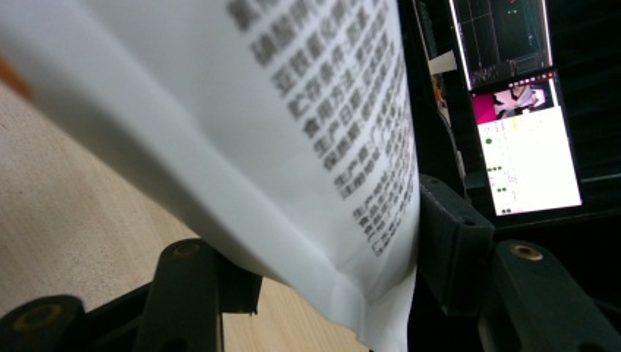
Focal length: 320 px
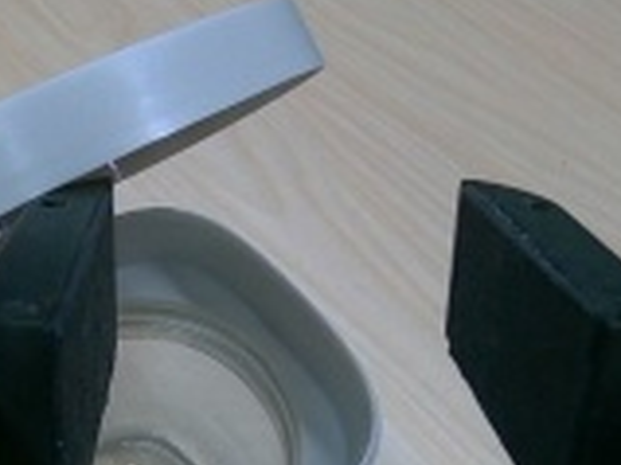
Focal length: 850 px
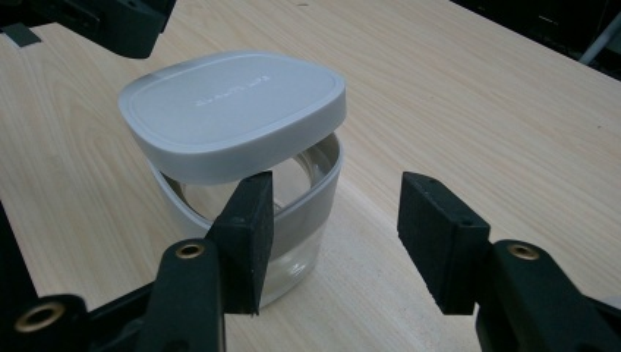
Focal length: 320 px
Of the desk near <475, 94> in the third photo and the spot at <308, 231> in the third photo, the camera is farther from the desk near <475, 94> in the third photo.
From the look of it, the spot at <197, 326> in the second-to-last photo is 19 centimeters from the camera.
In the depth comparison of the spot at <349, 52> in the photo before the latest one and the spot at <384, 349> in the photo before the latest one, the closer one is the spot at <384, 349> in the photo before the latest one.
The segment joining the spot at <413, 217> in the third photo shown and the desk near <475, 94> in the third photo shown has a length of 32 centimeters.
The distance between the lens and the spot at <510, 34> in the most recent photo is 45 centimeters.
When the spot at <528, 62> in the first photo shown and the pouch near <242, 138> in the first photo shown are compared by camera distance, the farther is the spot at <528, 62> in the first photo shown.
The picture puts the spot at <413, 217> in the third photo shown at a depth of 9 centimeters.
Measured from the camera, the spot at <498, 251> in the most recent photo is 7 centimeters away.
